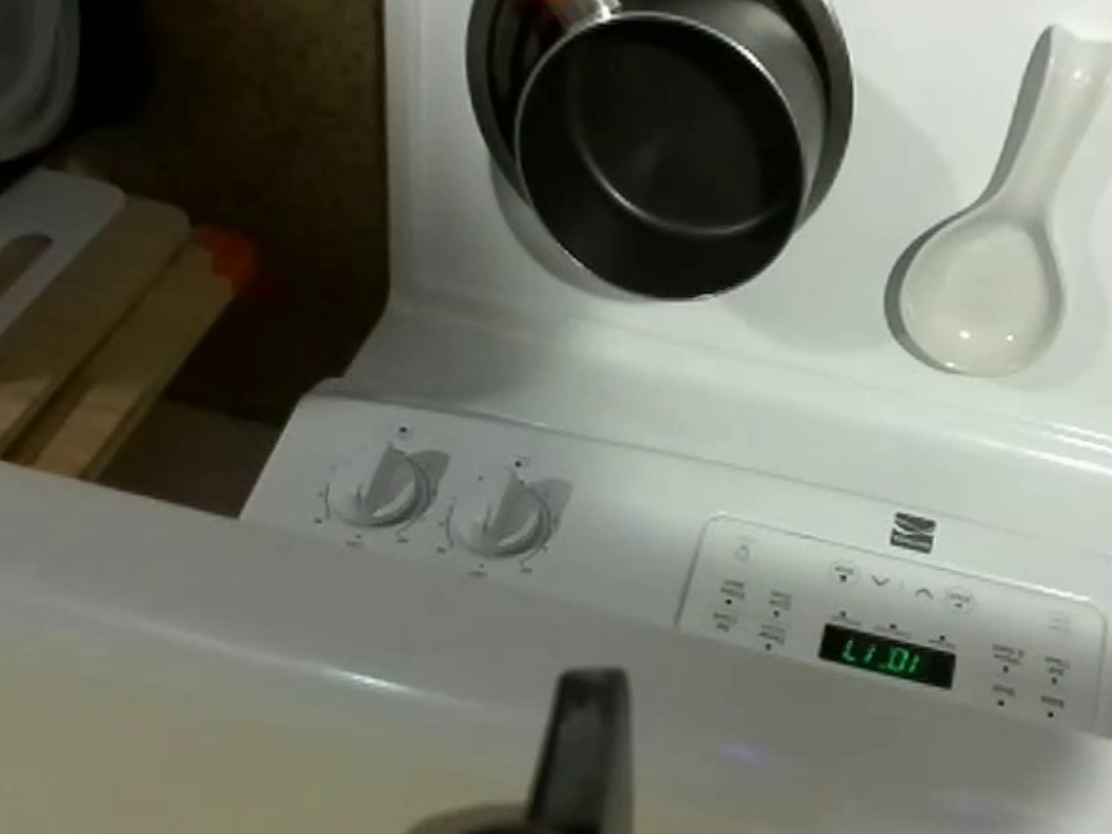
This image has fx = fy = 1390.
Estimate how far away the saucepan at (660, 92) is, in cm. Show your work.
Actual size ~ 17.5 cm
Edges: (516, 110), (824, 72)
Size in the image = sqrt((824 - 516)**2 + (110 - 72)**2) = 310 px
Distance = focal length * actual size / size in the image = 1390 * 17.5 / 310 = 78.5 cm
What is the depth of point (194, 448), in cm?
90.3
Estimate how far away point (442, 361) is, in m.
0.92
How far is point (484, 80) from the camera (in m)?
0.84
